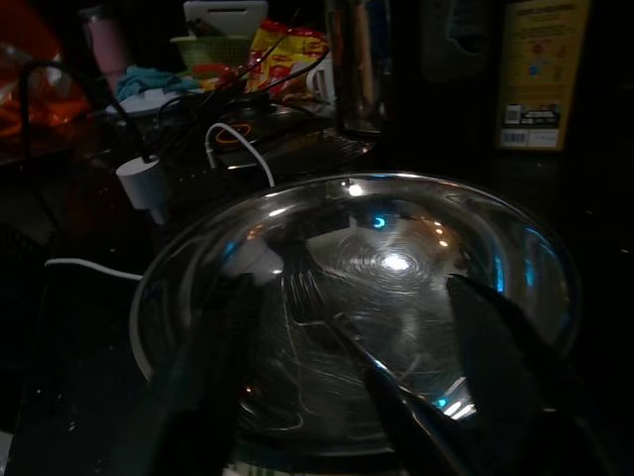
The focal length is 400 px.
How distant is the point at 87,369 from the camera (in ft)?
0.78

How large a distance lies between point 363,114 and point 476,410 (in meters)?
0.35

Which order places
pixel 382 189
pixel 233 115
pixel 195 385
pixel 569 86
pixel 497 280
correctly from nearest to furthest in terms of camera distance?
pixel 195 385, pixel 497 280, pixel 382 189, pixel 569 86, pixel 233 115

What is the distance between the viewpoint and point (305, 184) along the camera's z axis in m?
0.23

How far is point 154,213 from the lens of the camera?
1.064 feet

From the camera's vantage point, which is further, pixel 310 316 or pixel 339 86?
pixel 339 86

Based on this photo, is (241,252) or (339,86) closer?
(241,252)

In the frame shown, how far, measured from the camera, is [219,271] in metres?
0.19

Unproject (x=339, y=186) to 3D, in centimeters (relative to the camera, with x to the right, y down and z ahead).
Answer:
(1.2, -2.4, 23.0)

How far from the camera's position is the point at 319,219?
0.730ft

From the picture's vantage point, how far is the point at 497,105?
40.2 centimetres

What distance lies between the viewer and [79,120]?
858 mm

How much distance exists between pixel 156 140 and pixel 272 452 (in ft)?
1.97

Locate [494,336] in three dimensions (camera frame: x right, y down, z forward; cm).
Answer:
(3.7, 2.2, 8.4)

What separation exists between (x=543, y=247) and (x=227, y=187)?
0.28 m

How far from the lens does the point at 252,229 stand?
217 mm

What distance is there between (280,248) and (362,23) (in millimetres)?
246

